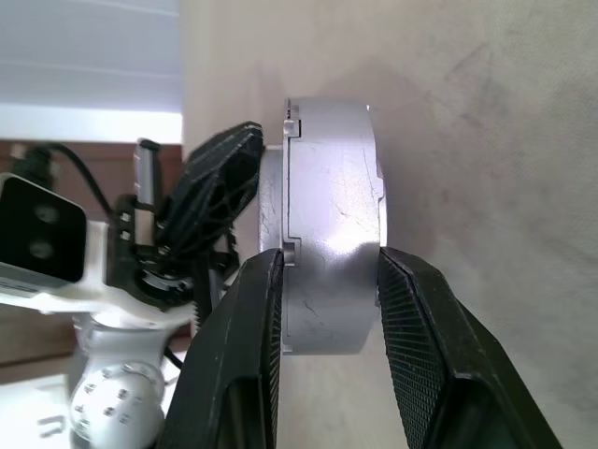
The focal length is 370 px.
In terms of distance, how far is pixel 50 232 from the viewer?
6.16 inches

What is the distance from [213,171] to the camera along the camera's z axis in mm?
139

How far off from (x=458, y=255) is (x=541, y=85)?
5.3 cm

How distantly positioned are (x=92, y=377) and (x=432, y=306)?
24.0cm

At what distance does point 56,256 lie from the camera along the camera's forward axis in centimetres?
15.5

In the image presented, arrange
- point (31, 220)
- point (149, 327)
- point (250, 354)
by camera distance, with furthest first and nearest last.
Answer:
point (149, 327), point (31, 220), point (250, 354)

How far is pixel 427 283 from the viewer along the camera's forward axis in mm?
74

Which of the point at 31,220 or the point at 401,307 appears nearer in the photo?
the point at 401,307

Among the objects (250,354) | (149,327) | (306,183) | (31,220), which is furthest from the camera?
(149,327)

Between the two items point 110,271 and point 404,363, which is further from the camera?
point 110,271

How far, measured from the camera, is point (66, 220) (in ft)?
0.536

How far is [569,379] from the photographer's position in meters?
0.090

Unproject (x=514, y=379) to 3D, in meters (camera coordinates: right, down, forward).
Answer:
(0.035, 0.025, 0.058)

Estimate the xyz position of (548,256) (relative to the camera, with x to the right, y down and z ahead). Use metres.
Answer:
(0.065, 0.008, 0.093)

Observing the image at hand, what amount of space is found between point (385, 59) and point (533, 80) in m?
0.066

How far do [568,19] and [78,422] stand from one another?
0.304 meters

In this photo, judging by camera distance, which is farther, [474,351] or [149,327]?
[149,327]

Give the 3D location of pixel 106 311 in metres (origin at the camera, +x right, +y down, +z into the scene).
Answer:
(-0.094, 0.043, 0.182)

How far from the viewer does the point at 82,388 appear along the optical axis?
0.231 m

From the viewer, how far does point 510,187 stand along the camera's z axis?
102 millimetres

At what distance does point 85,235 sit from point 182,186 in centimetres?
6.1

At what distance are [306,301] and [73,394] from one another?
0.214 m

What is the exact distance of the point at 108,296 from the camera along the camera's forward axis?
17.4 centimetres
